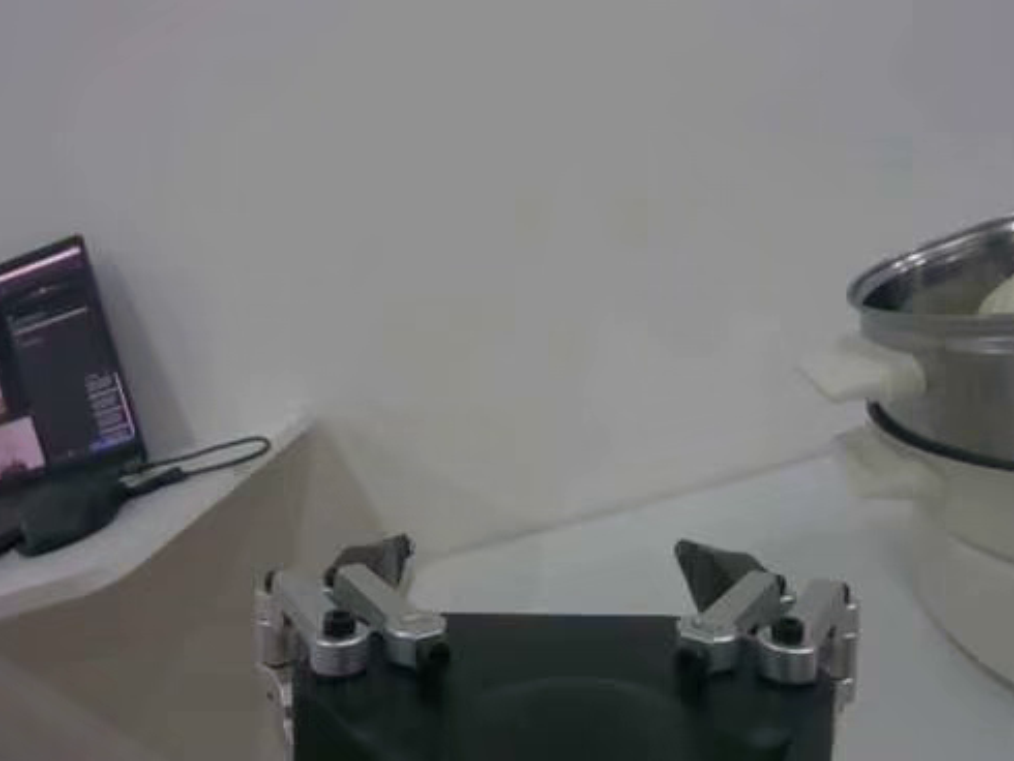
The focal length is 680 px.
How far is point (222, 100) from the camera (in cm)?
70.5
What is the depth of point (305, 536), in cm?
80.3
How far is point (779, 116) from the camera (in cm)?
65.0
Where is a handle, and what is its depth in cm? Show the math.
Location: (857, 371)
Endpoints: (799, 369), (921, 369)
Span in the image = 921 - 799 = 122 px
Actual span ~ 6.6 cm
Depth = focal length * actual span / span in the image = 680 * 6.6 / 122 = 36.8 cm
